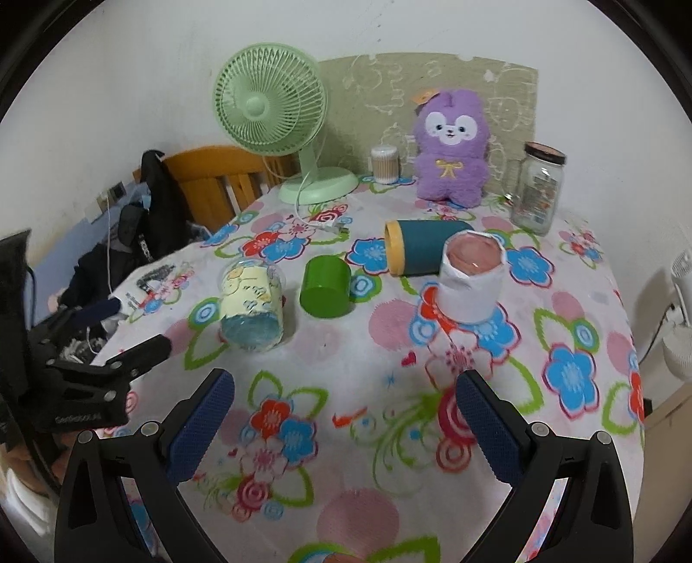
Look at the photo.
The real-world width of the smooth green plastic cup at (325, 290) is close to 0.05m.
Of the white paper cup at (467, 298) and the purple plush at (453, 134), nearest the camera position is the white paper cup.
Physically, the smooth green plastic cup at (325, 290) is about 0.07m in length.
